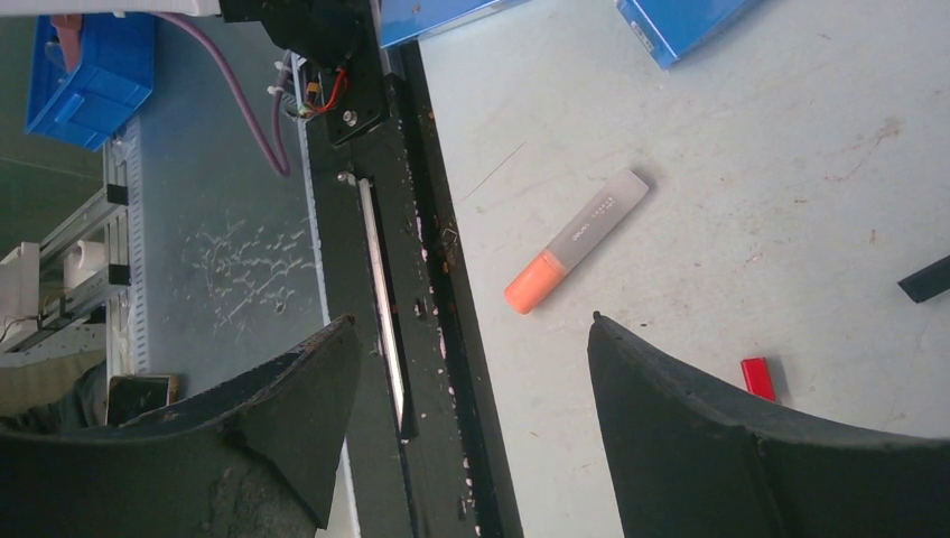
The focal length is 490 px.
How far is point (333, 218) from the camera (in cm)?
45.7
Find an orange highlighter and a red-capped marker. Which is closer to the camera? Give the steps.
Orange highlighter: at (624, 189), depth ≈ 30.5 cm
Red-capped marker: at (753, 364), depth ≈ 25.7 cm
Comparison: 25.7 < 30.5
Closer: red-capped marker
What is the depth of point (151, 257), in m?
0.64
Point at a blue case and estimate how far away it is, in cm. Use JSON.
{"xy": [671, 22], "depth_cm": 28.7}
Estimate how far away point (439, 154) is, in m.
0.41
